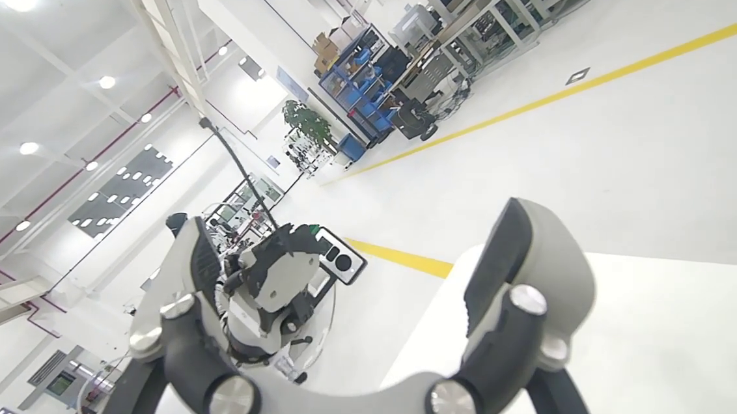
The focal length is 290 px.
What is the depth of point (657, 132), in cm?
126.9
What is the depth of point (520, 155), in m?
1.904
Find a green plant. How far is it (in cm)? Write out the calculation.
Location: (298, 113)
Opposite edges: (284, 105), (333, 140)
Size in the image = sqrt((333 - 284)**2 + (140 - 105)**2) = 60 px
Real size ~ 114.4 cm
Distance = focal length * real size / size in the image = 290 * 114.4 / 60 = 552.9 cm
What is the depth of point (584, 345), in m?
0.322
